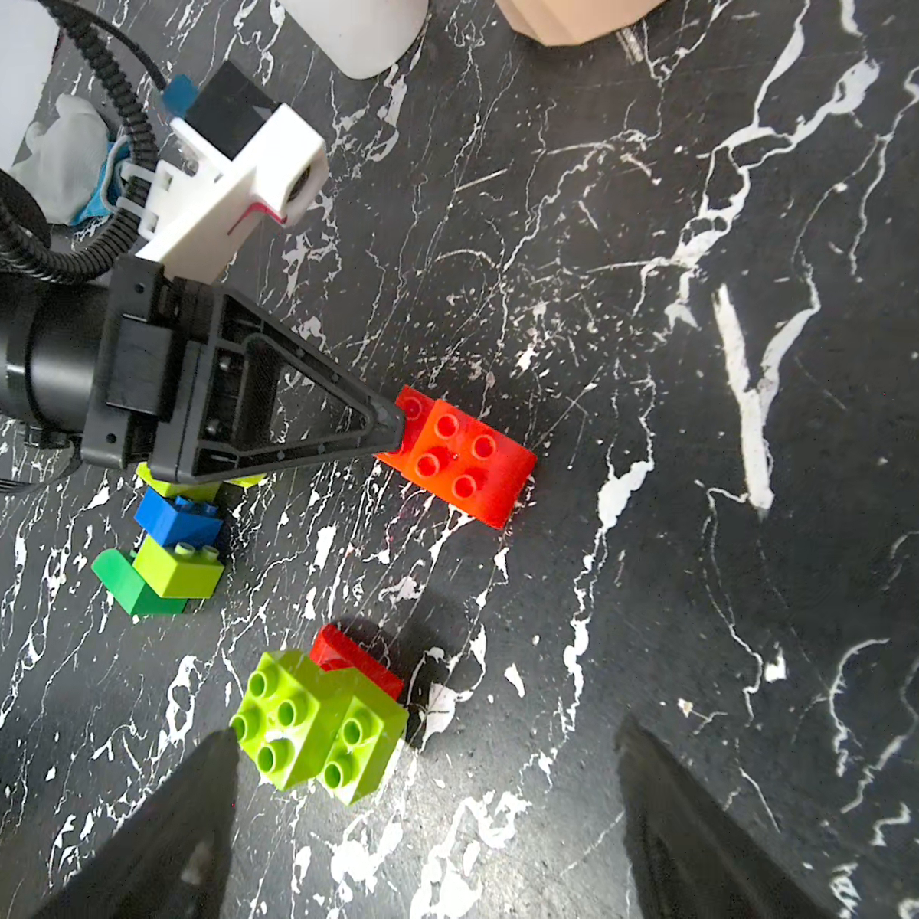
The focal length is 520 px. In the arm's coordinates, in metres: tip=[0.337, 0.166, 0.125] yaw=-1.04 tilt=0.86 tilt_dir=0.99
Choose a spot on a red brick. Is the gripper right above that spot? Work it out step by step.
Red brick: pixel (357, 659)
Spot straight below the gripper: (572, 695)
Error right in the image ~ -0.089 m
Error up in the image ~ 0.009 m
Image right, in the arm's axes = (cos(yaw), sin(yaw)) = (cos(-1.04), sin(-1.04)) = (0.506, -0.862)
Image up, in the arm's axes = (-sin(yaw), cos(yaw)) = (0.862, 0.506)
Move = error right * image right + error up * image up = -0.089 * (0.506, -0.862) + 0.009 * (0.862, 0.506) = (-0.037, 0.081) m
New position = tip + move = (0.337, 0.166) + (-0.037, 0.081) = (0.300, 0.247) m
Distance to move = sqrt((-0.037)**2 + 0.081**2) = 0.089 m
Lined up (within 0.02 m)? 0.089 >= 0.02, so no
